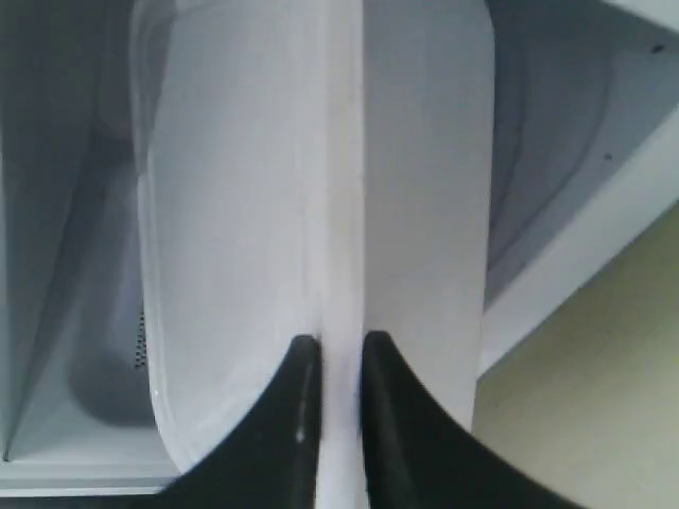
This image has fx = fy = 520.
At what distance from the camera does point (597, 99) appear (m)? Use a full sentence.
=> Point (597, 99) is at a depth of 0.174 meters.
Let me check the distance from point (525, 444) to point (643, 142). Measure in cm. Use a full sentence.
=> The distance from point (525, 444) to point (643, 142) is 15.2 centimeters.
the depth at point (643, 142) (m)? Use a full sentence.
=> The distance from the camera to point (643, 142) is 0.162 meters.
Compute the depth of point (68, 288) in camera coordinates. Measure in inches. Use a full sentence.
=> Point (68, 288) sits 12.2 inches from the camera.
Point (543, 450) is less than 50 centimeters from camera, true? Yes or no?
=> yes
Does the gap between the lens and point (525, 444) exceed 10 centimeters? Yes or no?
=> yes
